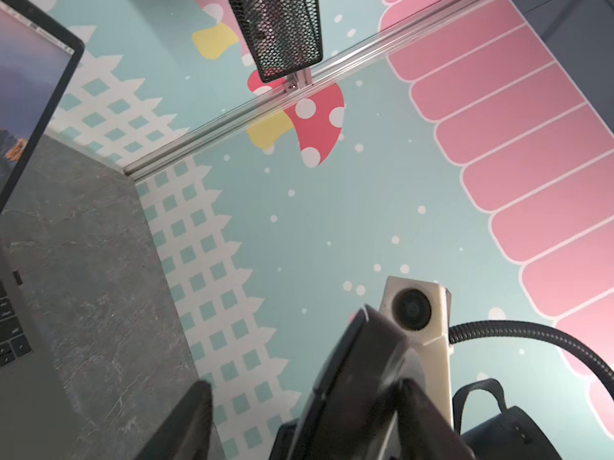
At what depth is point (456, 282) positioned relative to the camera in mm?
689

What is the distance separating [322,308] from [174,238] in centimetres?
35.3

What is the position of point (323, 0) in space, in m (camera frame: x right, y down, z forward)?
(0.030, -0.391, 0.598)

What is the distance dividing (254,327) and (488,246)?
49.1cm

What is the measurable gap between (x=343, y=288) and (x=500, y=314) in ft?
0.971

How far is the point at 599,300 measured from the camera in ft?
2.159

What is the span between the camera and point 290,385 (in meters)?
0.691

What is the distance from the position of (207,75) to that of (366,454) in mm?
663

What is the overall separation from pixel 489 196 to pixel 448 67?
0.286 meters

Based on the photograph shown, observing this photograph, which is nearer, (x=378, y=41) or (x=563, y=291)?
(x=563, y=291)

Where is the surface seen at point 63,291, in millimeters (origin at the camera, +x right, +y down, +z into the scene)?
(-298, 70, 420)

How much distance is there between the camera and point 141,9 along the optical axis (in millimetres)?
450

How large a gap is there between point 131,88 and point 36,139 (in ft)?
0.890

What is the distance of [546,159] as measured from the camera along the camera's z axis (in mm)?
705

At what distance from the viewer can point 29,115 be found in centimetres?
31.4

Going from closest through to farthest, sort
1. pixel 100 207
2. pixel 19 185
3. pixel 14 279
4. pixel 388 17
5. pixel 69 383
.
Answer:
pixel 14 279, pixel 69 383, pixel 19 185, pixel 100 207, pixel 388 17

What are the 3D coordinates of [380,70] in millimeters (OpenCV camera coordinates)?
(169, -344, 771)

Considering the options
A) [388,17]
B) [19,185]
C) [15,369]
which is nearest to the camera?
[15,369]

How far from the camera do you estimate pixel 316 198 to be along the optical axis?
0.742 metres

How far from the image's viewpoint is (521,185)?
70.3 centimetres

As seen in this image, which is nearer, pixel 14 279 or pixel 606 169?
pixel 14 279

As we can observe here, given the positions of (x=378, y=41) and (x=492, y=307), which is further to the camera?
(x=378, y=41)

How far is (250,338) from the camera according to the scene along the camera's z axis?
2.334 feet
